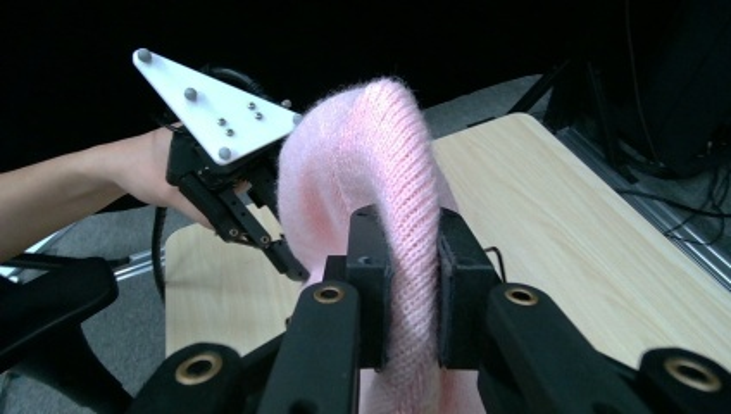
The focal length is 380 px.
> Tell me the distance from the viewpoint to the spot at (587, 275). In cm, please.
Around 43 cm.
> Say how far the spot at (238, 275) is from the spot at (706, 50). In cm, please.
Around 132 cm.
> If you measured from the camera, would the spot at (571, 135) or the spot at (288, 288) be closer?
The spot at (288, 288).
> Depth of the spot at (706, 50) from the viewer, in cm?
Around 102 cm.
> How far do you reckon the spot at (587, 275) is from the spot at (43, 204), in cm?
Around 53 cm.
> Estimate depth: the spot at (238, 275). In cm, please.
Around 48 cm.
